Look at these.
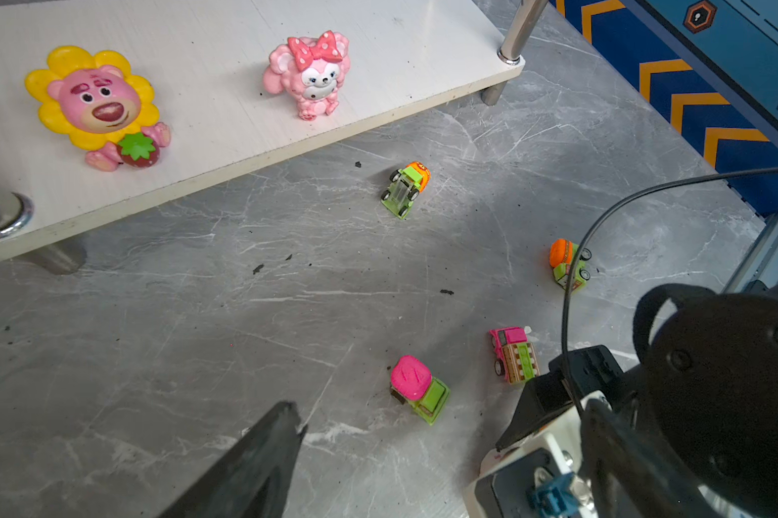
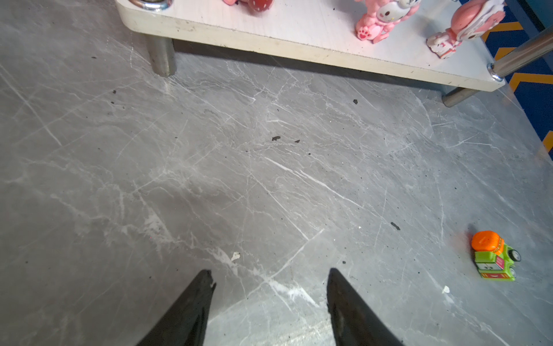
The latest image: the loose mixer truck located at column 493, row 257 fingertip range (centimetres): 31
